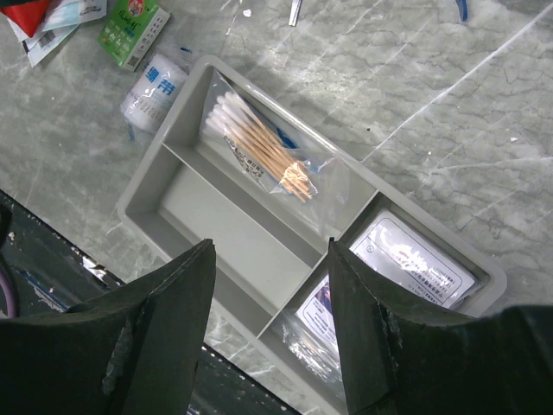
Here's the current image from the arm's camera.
### Report the distance the red first-aid pouch at (28, 15) lies ahead of the fingertips along the gripper's heading. Use a full sentence.
The red first-aid pouch at (28, 15) lies ahead of the gripper tips, along the gripper axis, by 229mm.

### Is the red first-aid pouch at (28, 15) left or right of the robot hand? Use a full sentence.
To line up with the red first-aid pouch at (28, 15), the gripper must shift left.

